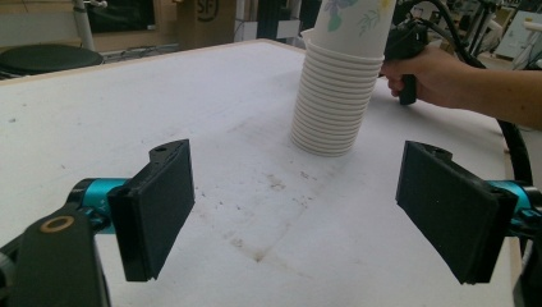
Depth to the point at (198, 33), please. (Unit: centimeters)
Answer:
240.1 centimeters
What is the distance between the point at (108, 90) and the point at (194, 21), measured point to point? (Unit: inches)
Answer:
89.6 inches
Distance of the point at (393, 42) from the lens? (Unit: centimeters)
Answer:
35.4 centimeters
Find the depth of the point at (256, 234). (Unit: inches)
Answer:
7.5 inches
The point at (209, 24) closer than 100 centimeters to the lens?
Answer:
no
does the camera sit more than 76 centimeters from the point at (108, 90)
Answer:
no
